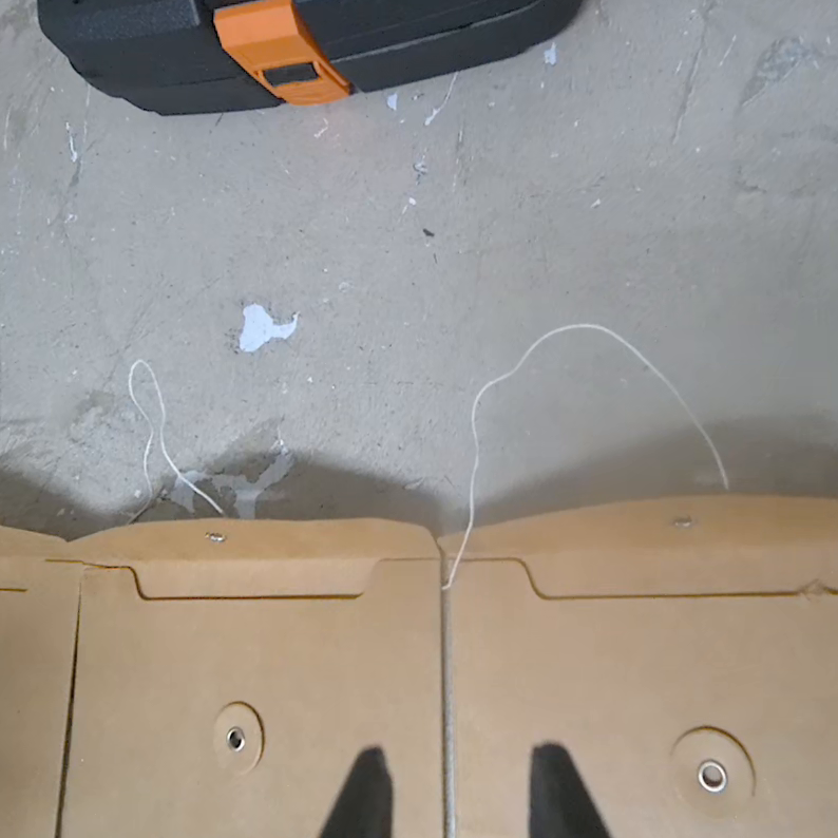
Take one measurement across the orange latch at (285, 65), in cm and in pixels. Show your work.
Real span ≈ 4.9 cm
Endpoints: (245, 3), (311, 104)
Span in pixels = sqrt((311 - 245)^2 + (104 - 3)^2) = 121 px
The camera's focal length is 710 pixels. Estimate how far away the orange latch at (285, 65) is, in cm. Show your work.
Distance from the camera = focal length * real span / span in pixels = 710 * 4.9 / 121 = 28.8 cm
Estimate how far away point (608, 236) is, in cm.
27.1
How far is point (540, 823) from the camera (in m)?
0.08
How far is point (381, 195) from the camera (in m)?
0.31
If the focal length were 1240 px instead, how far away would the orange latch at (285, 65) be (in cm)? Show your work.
Distance from the camera = focal length * real span / span in pixels = 1240 * 4.9 / 121 = 50.2 cm
